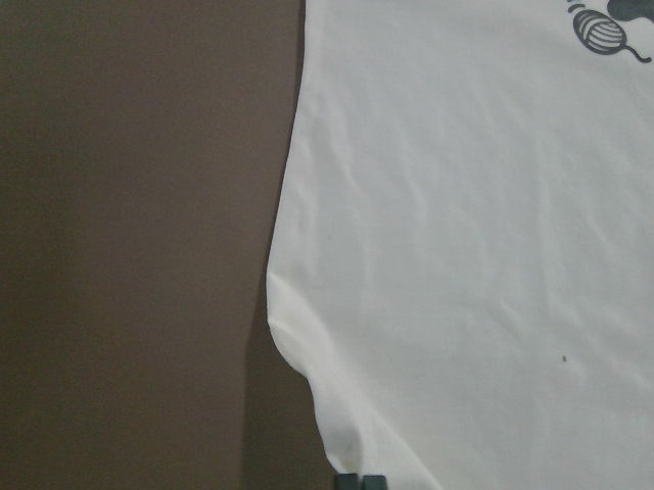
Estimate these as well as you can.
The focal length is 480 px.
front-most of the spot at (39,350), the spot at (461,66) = The spot at (39,350).
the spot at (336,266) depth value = 210 millimeters.
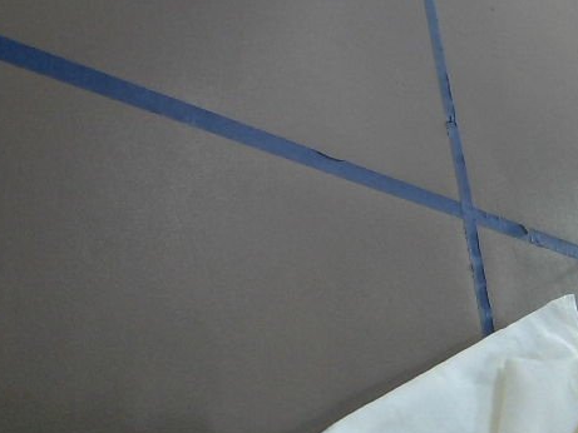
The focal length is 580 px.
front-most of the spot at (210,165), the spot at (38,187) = The spot at (38,187).
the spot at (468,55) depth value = 389 millimeters.
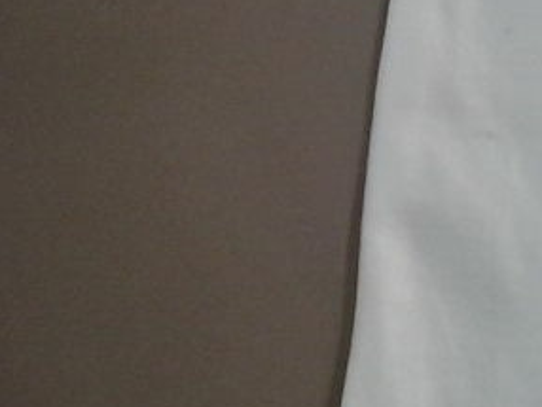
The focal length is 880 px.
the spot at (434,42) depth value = 178 millimeters.
